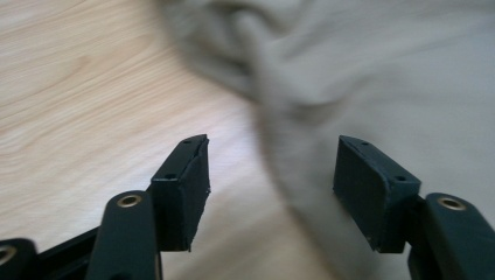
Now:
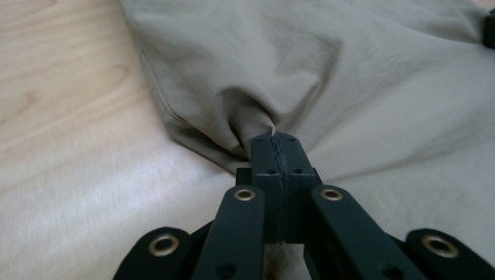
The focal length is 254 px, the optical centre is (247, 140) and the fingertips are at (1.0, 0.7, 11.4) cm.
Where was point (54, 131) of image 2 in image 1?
[98, 83]
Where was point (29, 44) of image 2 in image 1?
[80, 25]
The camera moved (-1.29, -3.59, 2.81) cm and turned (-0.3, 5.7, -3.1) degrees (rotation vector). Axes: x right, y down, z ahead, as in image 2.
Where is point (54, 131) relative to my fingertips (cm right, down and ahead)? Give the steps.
In image 1: (98, 83)
Lens distortion: small
Corrected for the turn = (98, 83) rotated by (0.3, -5.7, 3.1) degrees = (65, 69)
Shift in y = 69 - 131 = -62 px
Pixels from centre = 69 - 140 = -71 px
Depth = (focal length × move down - pixels from centre × move ahead) / shift = (254 × (-3.59) - (-71) × 2.81) / (-62) = (-911.86 - (-199.51)) / (-62) = -712.35 / (-62) = 11.5 cm
Right of the camera ≈ -8.9 cm
Down from the camera ≈ -0.4 cm
From the fingertips = (right, down, depth) - fingertips = (-8.9, -0.4, 11.5) - (1.0, 0.7, 11.4) = (-9.9, -1.1, 0.1) cm
Between the fingers? no
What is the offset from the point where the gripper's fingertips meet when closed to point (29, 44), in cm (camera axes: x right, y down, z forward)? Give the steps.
In image 1: (80, 25)
Lens distortion: small
Corrected for the turn = (80, 25) rotated by (0.3, -5.7, 3.1) degrees = (48, 5)
Shift in y = 5 - 44 = -39 px
Pixels from centre = 5 - 140 = -135 px
Depth = (focal length × move down - pixels from centre × move ahead) / shift = (254 × (-3.59) - (-135) × 2.81) / (-39) = (-911.86 - (-379.35)) / (-39) = -532.51 / (-39) = 13.7 cm
Right of the camera = (x - centre x) × depth / focal length = (29 - 247) × 13.7 / 254 = -11.8 cm
Down from the camera = (y - centre y) × depth / focal length = (44 - 140) × 13.7 / 254 = -5.2 cm
From the fingertips = (right, down, depth) - fingertips = (-11.8, -5.2, 13.7) - (1.0, 0.7, 11.4) = (-12.8, -5.9, 2.3) cm
Between the fingers? no
